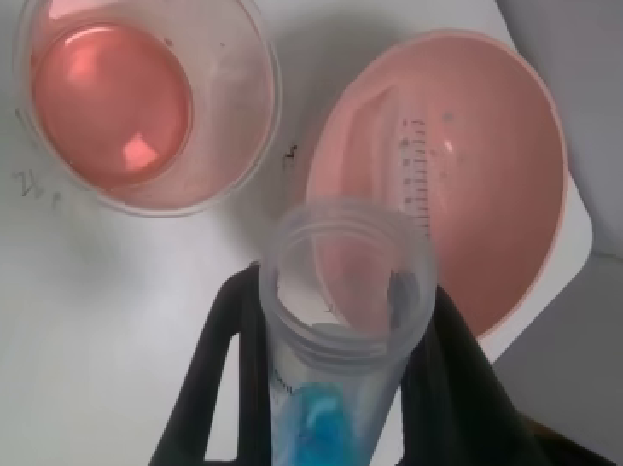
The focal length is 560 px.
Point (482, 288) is 55 millimeters above the table.
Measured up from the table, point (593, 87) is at 39 millimeters.
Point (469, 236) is 32 millimeters above the table.
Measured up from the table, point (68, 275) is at 0 millimeters.
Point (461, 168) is 23 millimeters above the table.
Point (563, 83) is 20 millimeters above the table.
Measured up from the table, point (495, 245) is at 47 millimeters.
